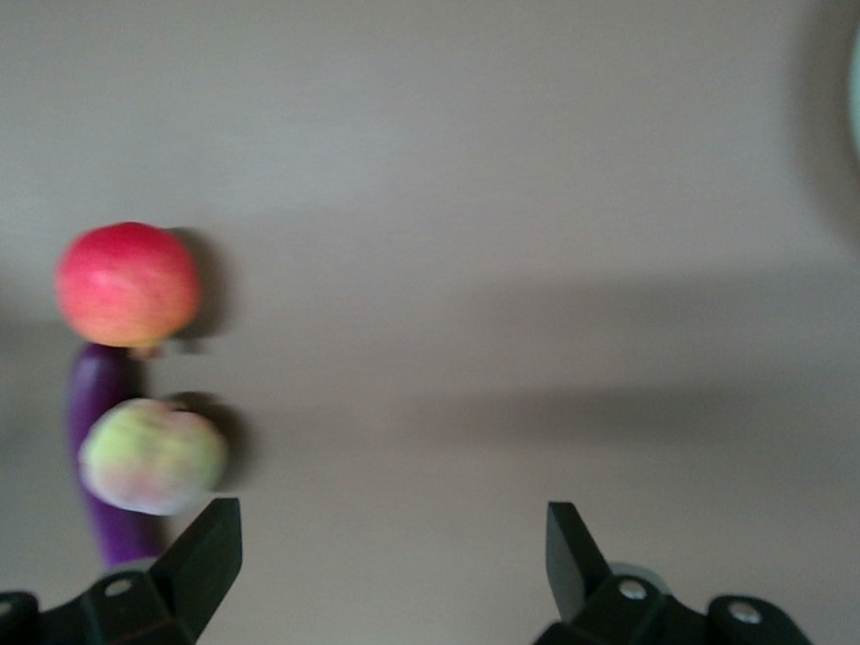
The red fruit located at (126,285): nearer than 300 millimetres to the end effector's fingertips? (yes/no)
yes

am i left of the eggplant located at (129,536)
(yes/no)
no

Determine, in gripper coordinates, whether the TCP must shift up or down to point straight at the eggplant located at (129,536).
down

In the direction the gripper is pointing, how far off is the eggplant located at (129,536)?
20.3 centimetres

